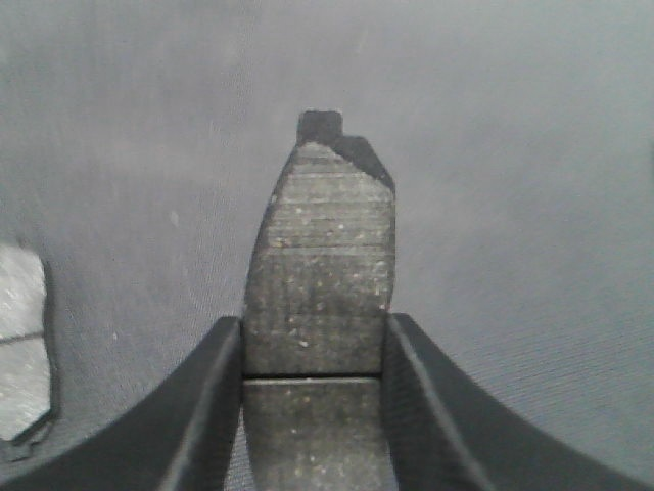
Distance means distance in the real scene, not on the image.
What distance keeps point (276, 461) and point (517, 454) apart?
64 millimetres

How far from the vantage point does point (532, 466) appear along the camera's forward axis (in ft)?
0.213

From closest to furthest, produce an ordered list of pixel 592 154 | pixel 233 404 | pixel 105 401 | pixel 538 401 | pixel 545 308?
pixel 233 404 → pixel 105 401 → pixel 538 401 → pixel 545 308 → pixel 592 154

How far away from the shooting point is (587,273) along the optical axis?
390mm

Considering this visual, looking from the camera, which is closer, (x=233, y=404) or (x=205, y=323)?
(x=233, y=404)

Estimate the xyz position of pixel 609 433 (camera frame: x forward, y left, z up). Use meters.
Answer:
(0.336, -0.196, -0.139)

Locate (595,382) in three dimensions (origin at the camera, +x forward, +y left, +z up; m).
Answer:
(0.350, -0.194, -0.109)

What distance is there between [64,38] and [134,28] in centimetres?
5.1

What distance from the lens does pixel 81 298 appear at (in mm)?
293

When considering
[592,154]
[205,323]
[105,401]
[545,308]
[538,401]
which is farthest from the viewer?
[592,154]

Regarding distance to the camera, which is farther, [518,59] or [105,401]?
[518,59]

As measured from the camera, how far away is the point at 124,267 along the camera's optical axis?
1.005 feet

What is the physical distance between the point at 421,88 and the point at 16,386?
0.363 meters

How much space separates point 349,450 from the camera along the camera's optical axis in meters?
0.115

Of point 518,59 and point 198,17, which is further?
point 518,59

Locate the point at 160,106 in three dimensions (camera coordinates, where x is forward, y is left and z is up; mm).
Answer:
(365, 110, 84)

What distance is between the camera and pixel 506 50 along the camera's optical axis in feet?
1.611

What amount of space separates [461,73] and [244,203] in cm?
24.8

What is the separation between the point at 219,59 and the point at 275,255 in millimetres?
322

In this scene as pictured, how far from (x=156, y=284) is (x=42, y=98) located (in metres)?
0.155

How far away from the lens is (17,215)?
12.01 inches

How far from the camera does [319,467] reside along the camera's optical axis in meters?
0.116

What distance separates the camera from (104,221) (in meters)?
0.317
